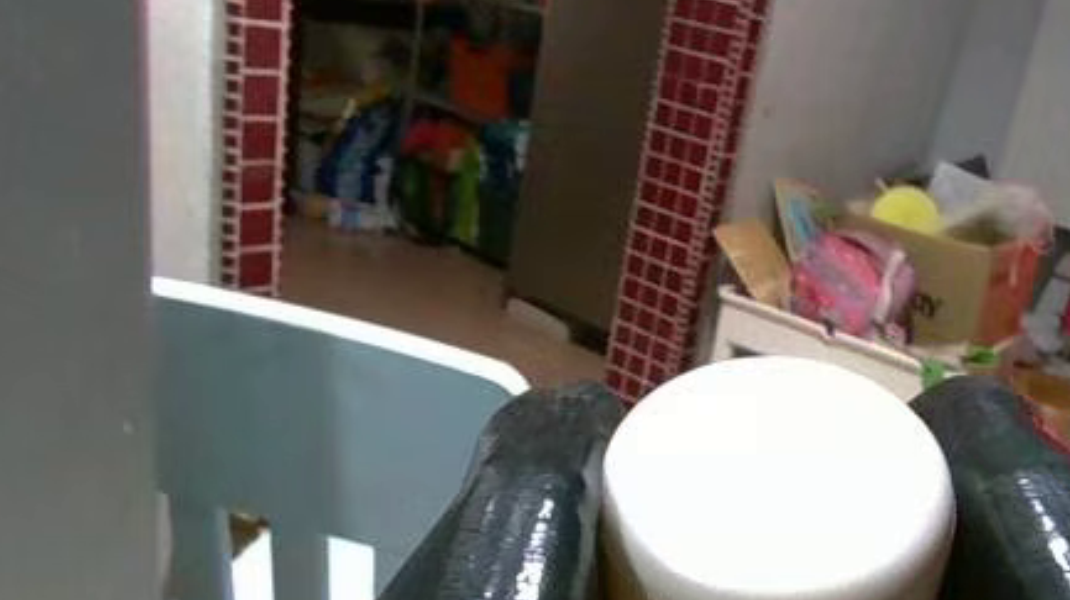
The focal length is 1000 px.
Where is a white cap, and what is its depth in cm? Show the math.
Position in the image: (779, 492)
Endpoints: (609, 549), (947, 549)
Span in pixels = 947 - 609 = 338 px
Actual span ≈ 2.5 cm
Depth = focal length · actual span / span in pixels = 1000 · 2.5 / 338 = 7.4 cm
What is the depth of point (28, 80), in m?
0.529
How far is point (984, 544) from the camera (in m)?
0.070
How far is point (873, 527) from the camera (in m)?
0.072
